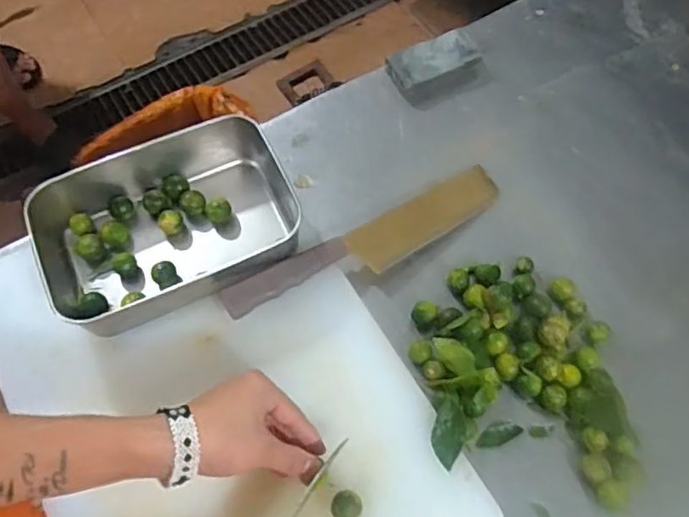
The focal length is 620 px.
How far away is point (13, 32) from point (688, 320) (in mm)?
1967

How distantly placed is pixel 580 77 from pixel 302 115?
329 millimetres

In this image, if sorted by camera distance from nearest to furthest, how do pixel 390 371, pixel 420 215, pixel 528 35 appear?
1. pixel 390 371
2. pixel 420 215
3. pixel 528 35

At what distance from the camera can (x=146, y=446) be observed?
0.40 meters

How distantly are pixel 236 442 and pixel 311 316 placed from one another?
0.15 m

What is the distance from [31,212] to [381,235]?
321 mm

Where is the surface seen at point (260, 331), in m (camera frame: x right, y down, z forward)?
(-0.075, 0.065, 0.551)

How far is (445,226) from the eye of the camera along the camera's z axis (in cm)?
60.7

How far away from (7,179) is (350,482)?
1448mm

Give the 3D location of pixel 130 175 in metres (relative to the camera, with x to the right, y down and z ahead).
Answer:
(-0.203, -0.079, 0.586)

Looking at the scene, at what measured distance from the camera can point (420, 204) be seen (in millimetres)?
609

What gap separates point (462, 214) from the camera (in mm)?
621

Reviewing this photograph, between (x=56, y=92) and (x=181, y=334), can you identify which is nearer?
(x=181, y=334)

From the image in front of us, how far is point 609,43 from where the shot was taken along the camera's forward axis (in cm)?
74.1

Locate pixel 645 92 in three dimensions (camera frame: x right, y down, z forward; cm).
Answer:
(35.2, -19.4, 71.2)

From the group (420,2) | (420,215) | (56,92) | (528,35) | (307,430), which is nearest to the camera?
(307,430)

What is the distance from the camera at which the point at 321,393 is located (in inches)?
20.91

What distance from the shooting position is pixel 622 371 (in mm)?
563

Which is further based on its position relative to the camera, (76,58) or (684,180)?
(76,58)

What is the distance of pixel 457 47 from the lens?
69.8 cm

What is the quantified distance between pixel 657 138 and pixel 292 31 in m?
1.47

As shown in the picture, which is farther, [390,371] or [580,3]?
[580,3]

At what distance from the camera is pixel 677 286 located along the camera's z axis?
1.969 feet
